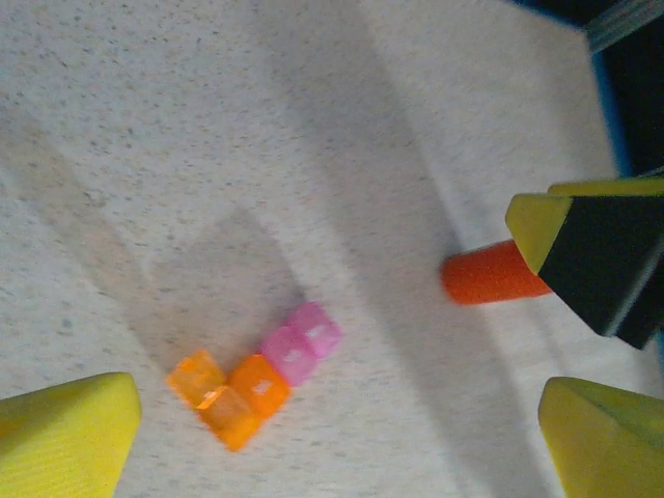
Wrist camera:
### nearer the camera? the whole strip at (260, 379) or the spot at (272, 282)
whole strip at (260, 379)

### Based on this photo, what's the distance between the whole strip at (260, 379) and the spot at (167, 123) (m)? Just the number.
0.205

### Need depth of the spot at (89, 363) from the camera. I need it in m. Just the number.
0.256

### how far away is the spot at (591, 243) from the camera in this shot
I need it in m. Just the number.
0.155

